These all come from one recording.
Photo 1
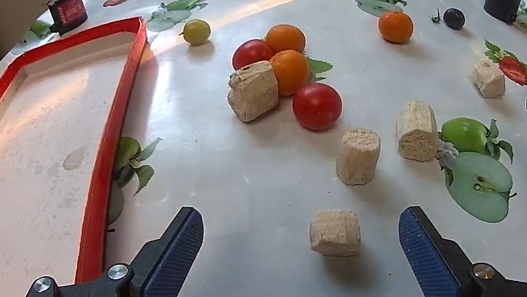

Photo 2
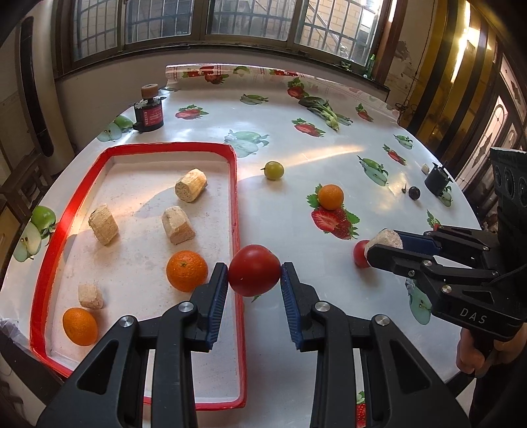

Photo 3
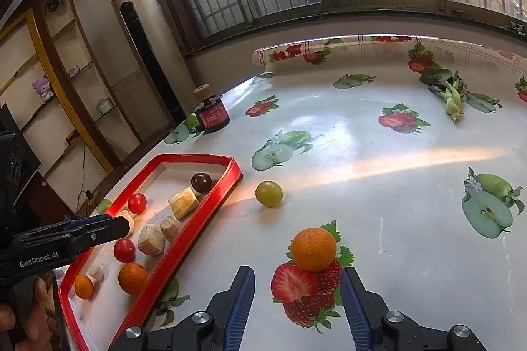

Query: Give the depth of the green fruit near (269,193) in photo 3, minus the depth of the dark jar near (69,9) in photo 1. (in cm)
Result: -8.1 cm
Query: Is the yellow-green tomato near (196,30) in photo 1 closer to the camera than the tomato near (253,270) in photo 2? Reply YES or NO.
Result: NO
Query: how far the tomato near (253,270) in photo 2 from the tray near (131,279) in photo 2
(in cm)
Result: approx. 13.0 cm
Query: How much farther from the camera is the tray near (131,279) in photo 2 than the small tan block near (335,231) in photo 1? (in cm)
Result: 3.0 cm
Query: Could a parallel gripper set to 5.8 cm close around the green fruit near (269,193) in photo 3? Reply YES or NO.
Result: YES
